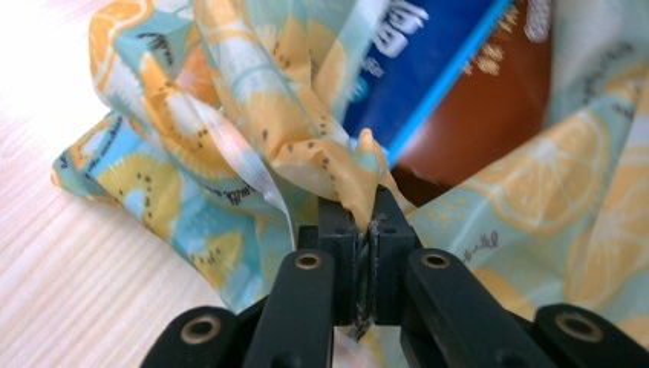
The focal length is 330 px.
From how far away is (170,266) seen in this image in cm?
17.8

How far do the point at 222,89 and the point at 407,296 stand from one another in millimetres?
80

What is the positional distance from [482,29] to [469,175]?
0.235ft

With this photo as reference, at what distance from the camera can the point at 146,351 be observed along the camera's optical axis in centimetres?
16.2

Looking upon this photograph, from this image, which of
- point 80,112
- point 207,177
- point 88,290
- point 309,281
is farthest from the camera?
point 80,112

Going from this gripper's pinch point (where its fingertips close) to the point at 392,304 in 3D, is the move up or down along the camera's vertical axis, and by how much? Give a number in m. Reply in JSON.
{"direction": "down", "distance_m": 0.021}

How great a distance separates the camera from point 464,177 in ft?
0.47

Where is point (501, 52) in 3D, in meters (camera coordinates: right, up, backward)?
(0.083, 0.062, -0.156)

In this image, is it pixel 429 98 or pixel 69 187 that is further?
pixel 69 187

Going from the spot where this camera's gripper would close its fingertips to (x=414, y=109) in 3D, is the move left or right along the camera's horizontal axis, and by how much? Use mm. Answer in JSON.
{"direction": "right", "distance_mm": 30}

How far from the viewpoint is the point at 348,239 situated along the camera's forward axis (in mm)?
77

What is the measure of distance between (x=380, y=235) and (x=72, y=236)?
19.5cm

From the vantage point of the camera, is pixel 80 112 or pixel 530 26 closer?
pixel 530 26

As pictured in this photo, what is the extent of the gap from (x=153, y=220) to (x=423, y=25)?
6.21 inches

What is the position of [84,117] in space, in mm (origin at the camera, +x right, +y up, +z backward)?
(-162, 45, -223)

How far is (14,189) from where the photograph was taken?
204 mm

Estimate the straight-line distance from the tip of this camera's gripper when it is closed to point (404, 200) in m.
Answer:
0.03

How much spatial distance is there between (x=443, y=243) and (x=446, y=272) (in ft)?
0.15

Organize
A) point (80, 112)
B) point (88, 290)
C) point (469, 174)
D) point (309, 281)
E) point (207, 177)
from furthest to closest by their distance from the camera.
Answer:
point (80, 112), point (88, 290), point (469, 174), point (207, 177), point (309, 281)

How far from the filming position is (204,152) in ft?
0.35

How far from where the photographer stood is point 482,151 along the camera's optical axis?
14.8cm

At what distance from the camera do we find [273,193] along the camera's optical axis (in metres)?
0.10

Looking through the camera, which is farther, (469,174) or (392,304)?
(469,174)

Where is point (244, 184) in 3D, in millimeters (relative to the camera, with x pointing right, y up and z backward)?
(-26, 0, -109)

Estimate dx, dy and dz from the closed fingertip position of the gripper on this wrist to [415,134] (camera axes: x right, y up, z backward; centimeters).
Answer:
(3.0, 2.9, -3.1)

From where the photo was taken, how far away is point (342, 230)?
79mm

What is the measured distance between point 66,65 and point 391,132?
0.25 metres
